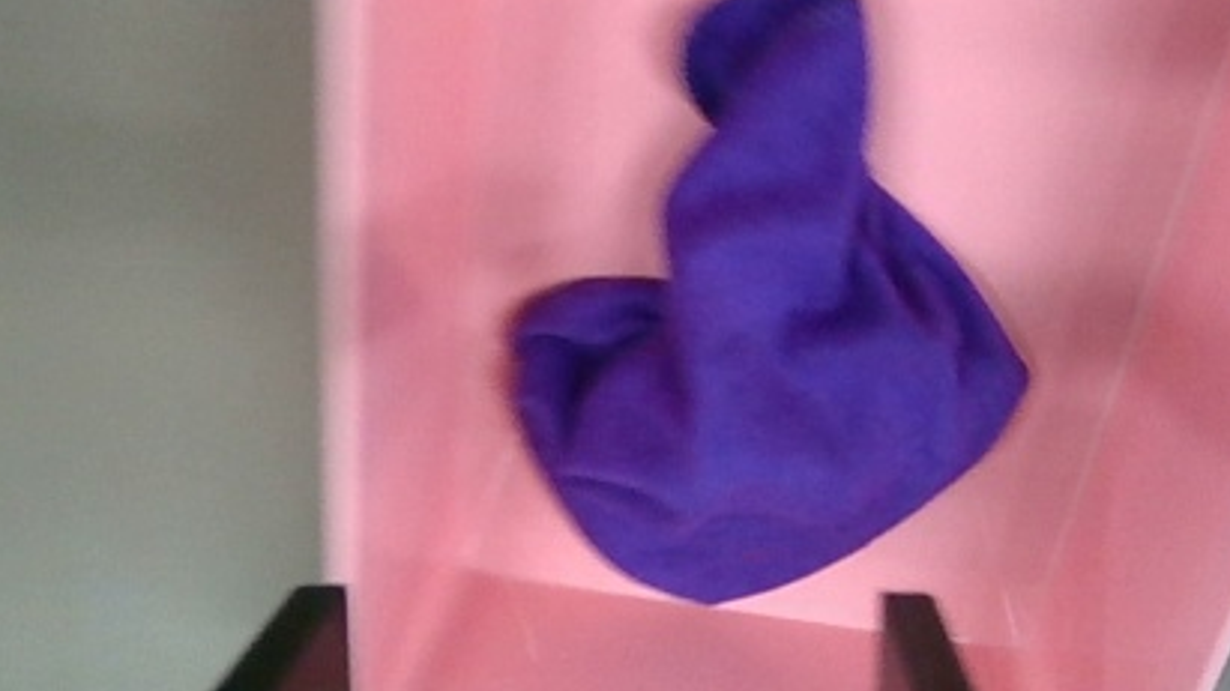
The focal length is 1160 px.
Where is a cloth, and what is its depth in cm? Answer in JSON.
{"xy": [737, 420], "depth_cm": 35.5}
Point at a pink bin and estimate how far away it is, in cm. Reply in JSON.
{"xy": [1189, 16], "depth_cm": 33.8}
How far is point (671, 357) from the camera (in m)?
0.36
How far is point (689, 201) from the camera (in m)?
0.35
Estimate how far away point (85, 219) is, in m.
0.38
